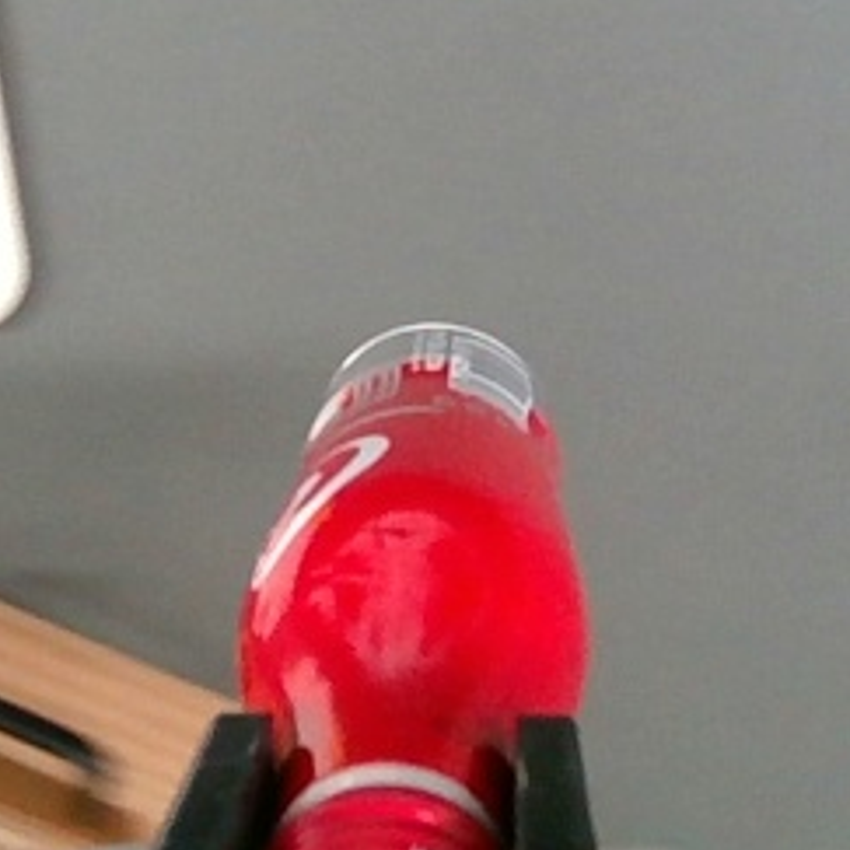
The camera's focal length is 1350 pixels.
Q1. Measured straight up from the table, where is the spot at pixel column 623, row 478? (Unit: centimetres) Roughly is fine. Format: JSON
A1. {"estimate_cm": 0}

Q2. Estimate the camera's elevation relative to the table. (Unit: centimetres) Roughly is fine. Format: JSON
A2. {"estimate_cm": 59}

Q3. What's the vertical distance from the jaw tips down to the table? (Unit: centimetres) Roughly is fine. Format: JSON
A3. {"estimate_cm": 45}

